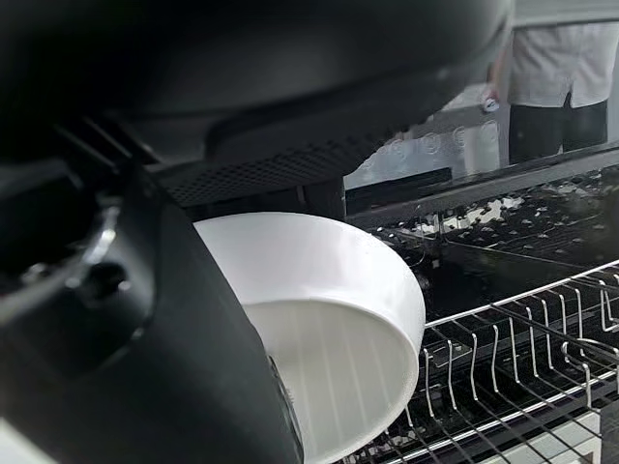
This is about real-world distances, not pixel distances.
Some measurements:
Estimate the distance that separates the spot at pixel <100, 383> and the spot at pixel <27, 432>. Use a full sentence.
In the real scene, the spot at pixel <100, 383> and the spot at pixel <27, 432> are separated by 1.2 centimeters, point to point.
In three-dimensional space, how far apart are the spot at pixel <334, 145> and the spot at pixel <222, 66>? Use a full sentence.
As the crow flies, the spot at pixel <334, 145> to the spot at pixel <222, 66> is 3.3 centimeters.
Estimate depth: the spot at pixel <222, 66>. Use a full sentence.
The spot at pixel <222, 66> has a depth from the camera of 4.6 centimeters.
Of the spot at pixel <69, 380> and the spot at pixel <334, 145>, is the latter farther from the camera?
yes
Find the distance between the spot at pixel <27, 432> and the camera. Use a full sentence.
From the lens, the spot at pixel <27, 432> is about 3.9 centimeters away.
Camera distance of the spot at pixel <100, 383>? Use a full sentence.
From the lens, the spot at pixel <100, 383> is about 4.1 centimeters away.
